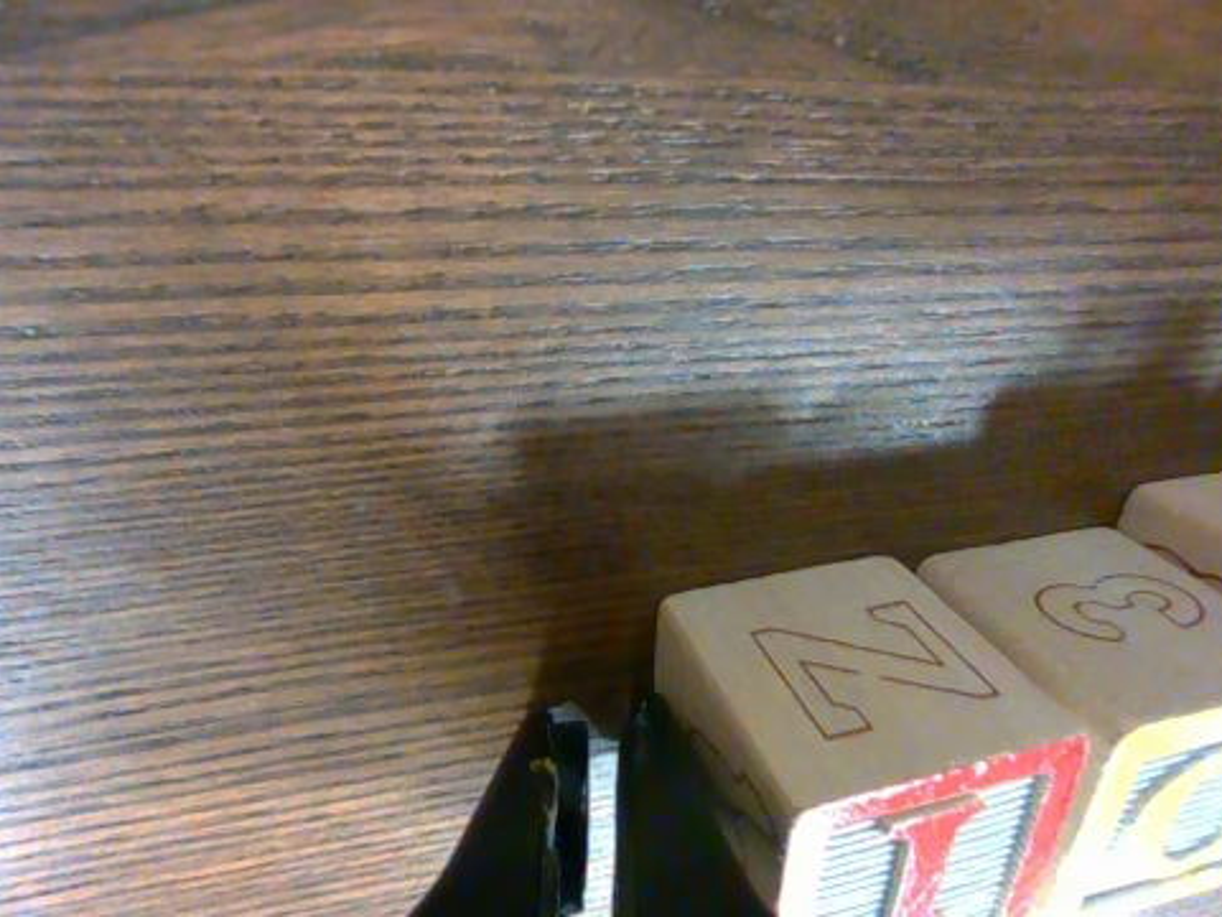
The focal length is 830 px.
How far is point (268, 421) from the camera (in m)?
0.073
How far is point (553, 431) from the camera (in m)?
0.080
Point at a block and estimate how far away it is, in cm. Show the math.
Pixel: (892, 752)
Edge pixels: (691, 736), (1083, 736)
Apparent size = 1083 - 691 = 392 px
Physical size ≈ 3.6 cm
Depth = focal length * physical size / apparent size = 830 * 3.6 / 392 = 7.6 cm
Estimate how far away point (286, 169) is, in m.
0.064
